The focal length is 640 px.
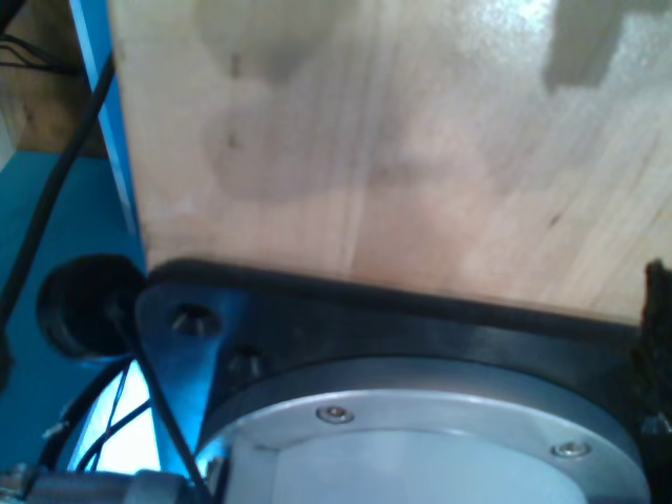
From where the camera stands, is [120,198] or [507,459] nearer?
[507,459]

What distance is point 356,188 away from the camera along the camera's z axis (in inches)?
4.62

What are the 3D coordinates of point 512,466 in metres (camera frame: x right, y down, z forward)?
(0.039, 0.046, 0.140)

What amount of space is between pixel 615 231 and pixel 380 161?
0.05m

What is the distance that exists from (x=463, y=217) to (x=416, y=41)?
3.7 cm

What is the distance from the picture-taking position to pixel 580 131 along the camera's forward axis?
10.5 centimetres

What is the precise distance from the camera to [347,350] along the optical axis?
0.463 feet

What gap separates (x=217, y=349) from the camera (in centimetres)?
14.7

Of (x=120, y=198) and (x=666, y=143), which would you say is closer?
(x=666, y=143)

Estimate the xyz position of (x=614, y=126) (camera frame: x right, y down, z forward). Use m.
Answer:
(0.045, -0.021, 0.104)

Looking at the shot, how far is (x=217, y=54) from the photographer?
10.1 cm

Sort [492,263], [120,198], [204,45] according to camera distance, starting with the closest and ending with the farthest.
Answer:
1. [204,45]
2. [492,263]
3. [120,198]

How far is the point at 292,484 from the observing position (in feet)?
0.46

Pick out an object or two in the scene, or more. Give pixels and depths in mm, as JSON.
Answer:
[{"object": "wooden panel", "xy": [399, 148], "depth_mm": 110}]

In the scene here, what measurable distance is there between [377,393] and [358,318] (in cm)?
1.6

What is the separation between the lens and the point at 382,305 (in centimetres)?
13.5

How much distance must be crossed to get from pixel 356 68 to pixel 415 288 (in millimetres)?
52

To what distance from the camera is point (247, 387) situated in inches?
5.77
